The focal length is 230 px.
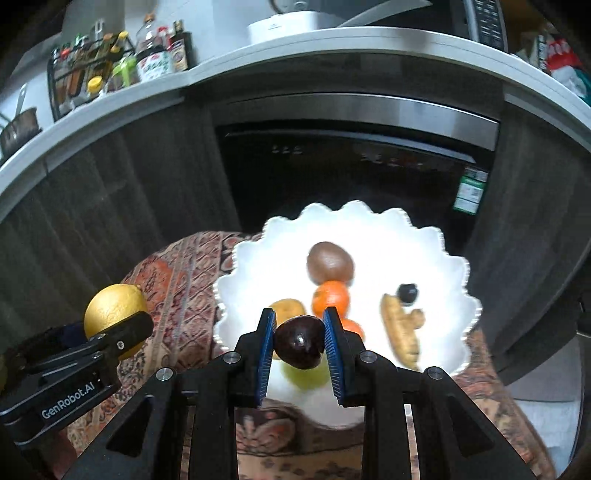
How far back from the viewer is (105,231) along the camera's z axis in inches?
13.68

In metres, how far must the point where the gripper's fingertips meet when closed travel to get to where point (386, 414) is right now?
0.084

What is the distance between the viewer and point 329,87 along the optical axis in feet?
1.010

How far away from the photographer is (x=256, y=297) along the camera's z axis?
270 mm

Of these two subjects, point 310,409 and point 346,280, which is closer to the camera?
point 310,409

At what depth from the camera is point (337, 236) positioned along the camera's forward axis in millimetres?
327

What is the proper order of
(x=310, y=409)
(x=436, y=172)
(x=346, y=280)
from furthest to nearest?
(x=436, y=172) → (x=346, y=280) → (x=310, y=409)

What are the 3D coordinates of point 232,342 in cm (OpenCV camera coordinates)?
(-6.2, 8.2, 19.5)

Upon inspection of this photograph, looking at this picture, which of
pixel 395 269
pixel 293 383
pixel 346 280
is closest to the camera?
pixel 293 383

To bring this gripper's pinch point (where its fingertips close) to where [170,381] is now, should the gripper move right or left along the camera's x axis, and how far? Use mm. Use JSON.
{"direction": "left", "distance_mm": 46}

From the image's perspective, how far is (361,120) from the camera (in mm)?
322

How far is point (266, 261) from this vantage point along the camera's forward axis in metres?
0.299

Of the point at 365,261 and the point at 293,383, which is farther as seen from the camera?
the point at 365,261

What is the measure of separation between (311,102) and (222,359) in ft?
1.340

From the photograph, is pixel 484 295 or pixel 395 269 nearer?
pixel 395 269

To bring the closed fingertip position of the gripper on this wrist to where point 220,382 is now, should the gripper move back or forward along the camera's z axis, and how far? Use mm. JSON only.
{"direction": "back", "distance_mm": 65}

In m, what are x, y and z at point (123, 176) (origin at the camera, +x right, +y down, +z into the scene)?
(-0.367, -0.163, 0.353)

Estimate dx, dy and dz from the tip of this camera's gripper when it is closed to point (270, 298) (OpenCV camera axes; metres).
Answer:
(-0.036, 0.019, 0.153)

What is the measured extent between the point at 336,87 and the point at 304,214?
0.751ft

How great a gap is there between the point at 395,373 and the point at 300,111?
0.425 meters

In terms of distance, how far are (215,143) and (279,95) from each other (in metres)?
0.235

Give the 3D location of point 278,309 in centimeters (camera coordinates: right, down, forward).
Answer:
(-2.1, 5.9, 23.7)

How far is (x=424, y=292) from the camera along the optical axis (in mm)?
252

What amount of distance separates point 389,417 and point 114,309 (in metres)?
0.158

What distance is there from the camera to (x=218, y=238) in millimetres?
409

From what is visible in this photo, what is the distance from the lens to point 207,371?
6.8cm

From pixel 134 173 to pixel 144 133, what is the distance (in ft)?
0.302
